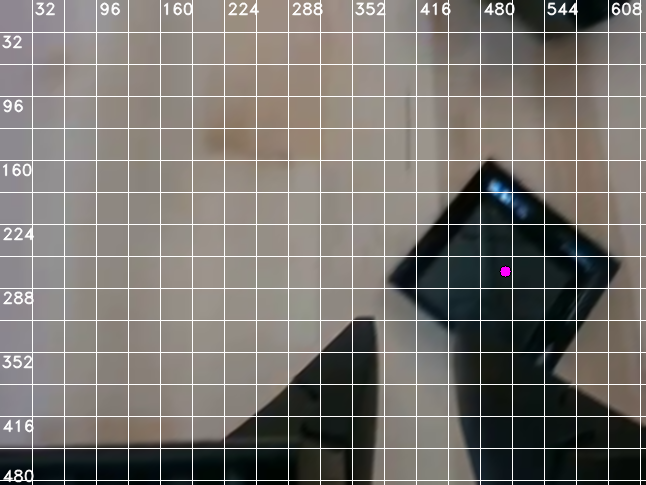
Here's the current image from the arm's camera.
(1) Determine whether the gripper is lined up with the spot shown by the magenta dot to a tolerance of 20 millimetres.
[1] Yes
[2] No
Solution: 2
